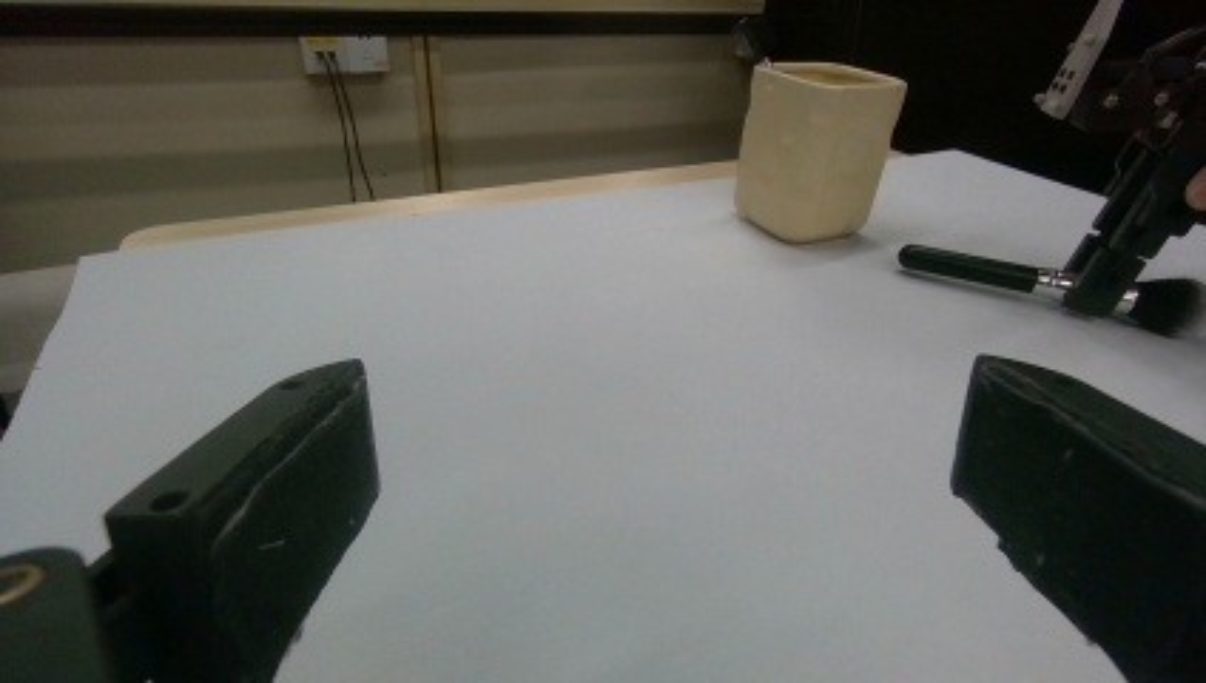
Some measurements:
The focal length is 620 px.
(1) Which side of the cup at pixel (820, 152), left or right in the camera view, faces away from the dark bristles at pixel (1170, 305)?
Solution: left
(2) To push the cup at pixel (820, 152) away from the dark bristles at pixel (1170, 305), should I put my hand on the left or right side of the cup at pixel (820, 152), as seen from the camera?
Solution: right
